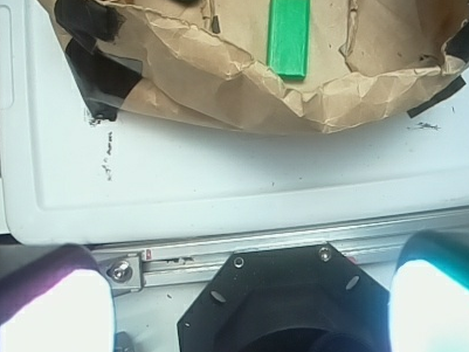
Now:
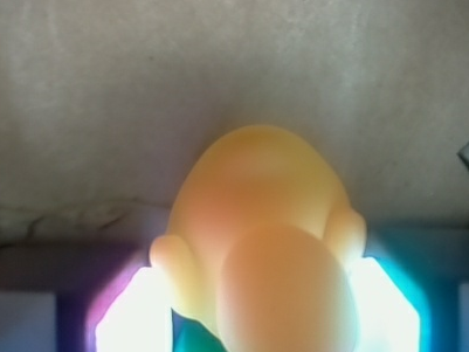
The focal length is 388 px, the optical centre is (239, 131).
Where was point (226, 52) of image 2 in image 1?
out of view
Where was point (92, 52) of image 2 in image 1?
out of view
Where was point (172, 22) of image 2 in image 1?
out of view
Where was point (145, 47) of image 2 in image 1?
out of view
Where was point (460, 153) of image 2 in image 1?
out of view
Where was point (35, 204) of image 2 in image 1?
out of view
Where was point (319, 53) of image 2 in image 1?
out of view
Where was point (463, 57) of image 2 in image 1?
out of view
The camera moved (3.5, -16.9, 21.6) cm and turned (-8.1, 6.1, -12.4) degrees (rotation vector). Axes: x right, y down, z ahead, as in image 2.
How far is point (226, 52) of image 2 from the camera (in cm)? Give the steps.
In image 1: out of view, so can't triangulate
Depth ≈ 6.2 cm
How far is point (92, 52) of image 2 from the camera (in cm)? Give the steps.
In image 1: out of view, so can't triangulate
Depth ≈ 6.1 cm
